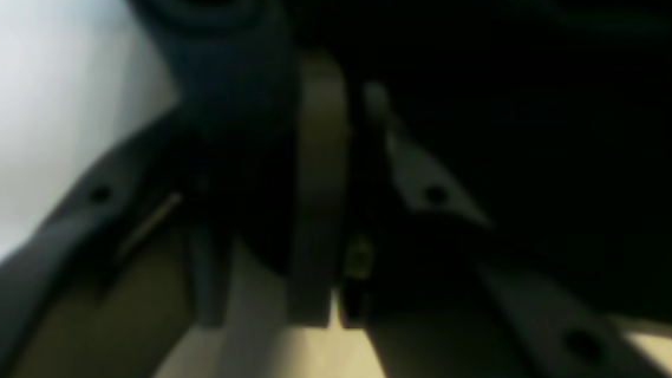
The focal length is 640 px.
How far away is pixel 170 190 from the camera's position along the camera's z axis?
0.087 metres

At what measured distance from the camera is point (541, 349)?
0.063 metres

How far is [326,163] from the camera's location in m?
0.097

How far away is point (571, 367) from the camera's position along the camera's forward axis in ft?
0.202
